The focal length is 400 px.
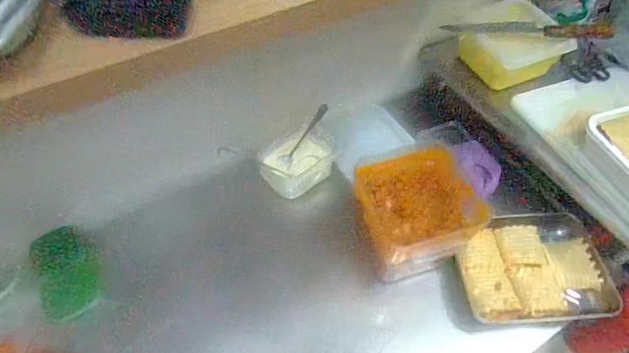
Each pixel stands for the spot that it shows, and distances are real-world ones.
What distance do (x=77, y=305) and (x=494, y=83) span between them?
826mm

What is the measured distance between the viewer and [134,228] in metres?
0.74

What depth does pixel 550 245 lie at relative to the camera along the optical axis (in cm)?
73.1

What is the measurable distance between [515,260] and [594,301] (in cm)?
14.1

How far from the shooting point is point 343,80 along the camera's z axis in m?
0.89

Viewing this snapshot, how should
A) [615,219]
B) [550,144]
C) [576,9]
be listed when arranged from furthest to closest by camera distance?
[576,9] → [550,144] → [615,219]

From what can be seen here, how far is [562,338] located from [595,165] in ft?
2.65

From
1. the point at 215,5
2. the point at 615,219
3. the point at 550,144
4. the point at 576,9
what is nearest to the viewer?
the point at 215,5

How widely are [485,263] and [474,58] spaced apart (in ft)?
1.31

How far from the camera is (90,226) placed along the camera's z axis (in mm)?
705

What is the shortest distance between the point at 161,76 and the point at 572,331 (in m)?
1.34

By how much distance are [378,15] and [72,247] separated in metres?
0.73

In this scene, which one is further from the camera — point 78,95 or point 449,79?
point 449,79

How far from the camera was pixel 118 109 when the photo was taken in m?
0.73

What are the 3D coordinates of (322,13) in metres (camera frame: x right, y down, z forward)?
(0.017, -0.336, 0.830)

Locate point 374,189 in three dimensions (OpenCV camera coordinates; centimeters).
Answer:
(10.1, 2.3, 68.3)

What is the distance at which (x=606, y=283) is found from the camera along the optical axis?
67.0 cm

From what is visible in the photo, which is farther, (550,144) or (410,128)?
(410,128)

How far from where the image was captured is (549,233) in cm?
73.7

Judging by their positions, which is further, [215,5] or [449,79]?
[449,79]

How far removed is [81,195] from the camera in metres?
0.70

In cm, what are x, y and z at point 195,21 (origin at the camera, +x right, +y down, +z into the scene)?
(-11.6, -15.1, 39.1)

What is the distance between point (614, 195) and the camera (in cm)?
64.6
